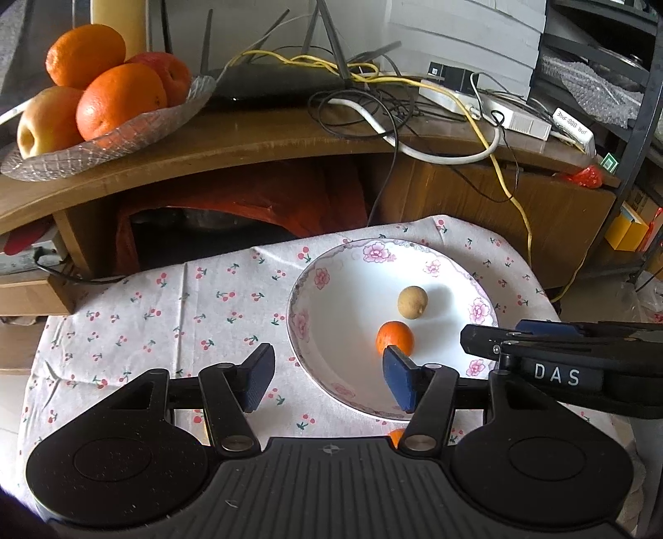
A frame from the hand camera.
what is distance of pixel (148, 337) to the camera
[cm] Leave out the unit.
=> 25.4
Can you see whether pixel (151, 224) or pixel (422, 360) is farther from the camera?
=> pixel (151, 224)
In this picture, how far from the camera is pixel (197, 235) (cm)? Leave out the unit.
=> 37.7
Need to know the nearer one: pixel (272, 253) or pixel (570, 277).
=> pixel (272, 253)
How far is pixel (567, 226) from me, looking through this camera (cm)? Leave out the unit.
=> 40.5
